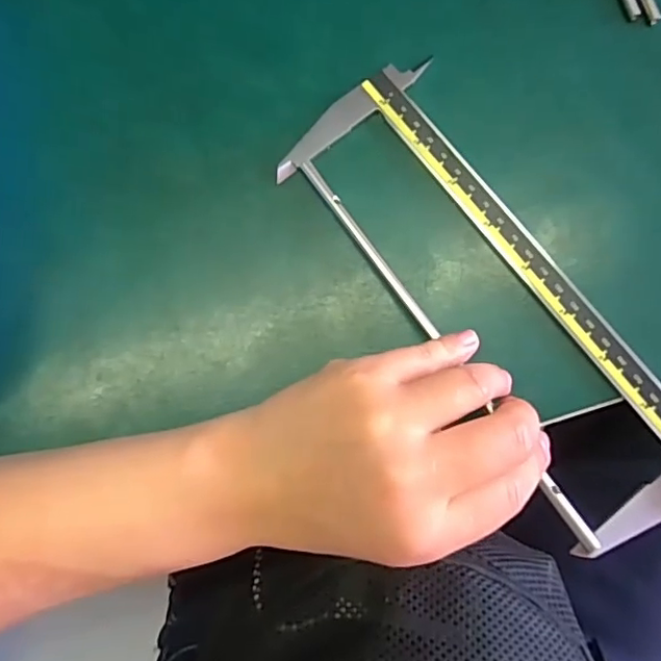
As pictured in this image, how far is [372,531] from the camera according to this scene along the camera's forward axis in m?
0.204

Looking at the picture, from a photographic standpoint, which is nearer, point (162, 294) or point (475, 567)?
point (162, 294)

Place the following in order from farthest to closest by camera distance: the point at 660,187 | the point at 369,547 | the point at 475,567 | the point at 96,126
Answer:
the point at 475,567, the point at 96,126, the point at 660,187, the point at 369,547

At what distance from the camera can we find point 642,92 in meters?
0.270

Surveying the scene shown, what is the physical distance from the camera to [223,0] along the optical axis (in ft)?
0.958

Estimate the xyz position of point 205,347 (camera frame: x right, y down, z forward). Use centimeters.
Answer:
(-5.4, 0.4, 27.8)

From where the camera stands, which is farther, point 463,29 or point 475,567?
point 475,567

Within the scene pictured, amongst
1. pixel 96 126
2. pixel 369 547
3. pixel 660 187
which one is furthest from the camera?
pixel 96 126

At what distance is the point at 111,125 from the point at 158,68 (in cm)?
3.7

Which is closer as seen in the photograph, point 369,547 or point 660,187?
point 369,547

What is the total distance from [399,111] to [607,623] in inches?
14.77

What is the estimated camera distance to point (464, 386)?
0.697ft

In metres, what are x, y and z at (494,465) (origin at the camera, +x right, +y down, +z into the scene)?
(0.055, 0.042, 0.203)

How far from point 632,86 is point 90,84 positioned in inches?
10.50

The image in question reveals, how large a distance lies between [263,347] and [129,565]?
0.318 feet

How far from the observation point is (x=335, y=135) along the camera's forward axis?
27.8 cm

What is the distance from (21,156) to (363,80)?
0.549 ft

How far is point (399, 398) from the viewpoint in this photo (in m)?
0.207

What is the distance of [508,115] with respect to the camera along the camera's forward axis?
27.2cm

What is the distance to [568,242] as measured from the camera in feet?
0.871

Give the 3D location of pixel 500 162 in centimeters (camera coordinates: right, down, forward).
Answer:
(8.1, -8.1, 27.1)

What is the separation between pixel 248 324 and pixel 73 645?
83.7 centimetres

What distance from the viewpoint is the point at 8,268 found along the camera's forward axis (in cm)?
28.5
